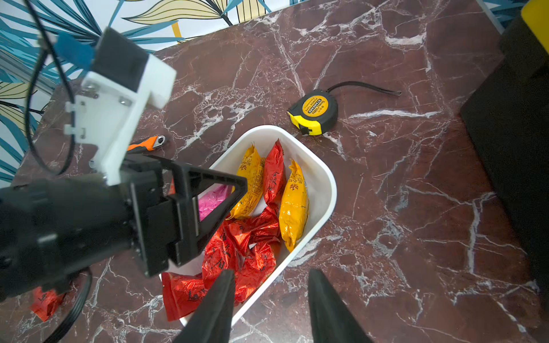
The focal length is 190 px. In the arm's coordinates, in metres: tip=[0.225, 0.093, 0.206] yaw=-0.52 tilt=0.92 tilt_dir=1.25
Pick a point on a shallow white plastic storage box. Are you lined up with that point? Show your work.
Shallow white plastic storage box: at (264, 135)
Spot straight below the gripper: (306, 270)
Offset right in the picture ≈ -0.047 m
Offset up in the picture ≈ 0.172 m
Picture right, in the arm's axes = (cos(yaw), sin(yaw)) = (cos(-0.52), sin(-0.52)) = (0.868, -0.497)
Picture up, in the arm's axes = (-sin(yaw), cos(yaw)) = (0.497, 0.868)
Move = offset right * picture right + offset up * picture up = -0.047 * (0.868, -0.497) + 0.172 * (0.497, 0.868) = (0.045, 0.173) m
Target = tip + move = (0.225, 0.093) + (0.045, 0.173) = (0.270, 0.266) m
Length of the move = sqrt(0.045^2 + 0.173^2) = 0.179 m
Lined up (within 0.02 m)? 0.179 >= 0.02, so no
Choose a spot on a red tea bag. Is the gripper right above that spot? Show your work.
Red tea bag: at (184, 291)
Spot straight below the gripper: (306, 270)
Offset right in the picture ≈ -0.148 m
Offset up in the picture ≈ -0.024 m
Picture right, in the arm's axes = (cos(yaw), sin(yaw)) = (cos(-0.52), sin(-0.52)) = (0.868, -0.497)
Picture up, in the arm's axes = (-sin(yaw), cos(yaw)) = (0.497, 0.868)
Move = offset right * picture right + offset up * picture up = -0.148 * (0.868, -0.497) + (-0.024) * (0.497, 0.868) = (-0.140, 0.053) m
Target = tip + move = (0.225, 0.093) + (-0.140, 0.053) = (0.085, 0.146) m
Length of the move = sqrt((-0.140)^2 + 0.053^2) = 0.150 m
Lined up (within 0.02 m)? 0.150 >= 0.02, so no
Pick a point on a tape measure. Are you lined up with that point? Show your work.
Tape measure: at (313, 113)
Spot straight below the gripper: (306, 270)
Offset right in the picture ≈ 0.029 m
Offset up in the picture ≈ 0.210 m
Picture right, in the arm's axes = (cos(yaw), sin(yaw)) = (cos(-0.52), sin(-0.52)) = (0.868, -0.497)
Picture up, in the arm's axes = (-sin(yaw), cos(yaw)) = (0.497, 0.868)
Move = offset right * picture right + offset up * picture up = 0.029 * (0.868, -0.497) + 0.210 * (0.497, 0.868) = (0.130, 0.168) m
Target = tip + move = (0.225, 0.093) + (0.130, 0.168) = (0.355, 0.261) m
Length of the move = sqrt(0.130^2 + 0.168^2) = 0.212 m
Lined up (within 0.02 m)? 0.212 >= 0.02, so no
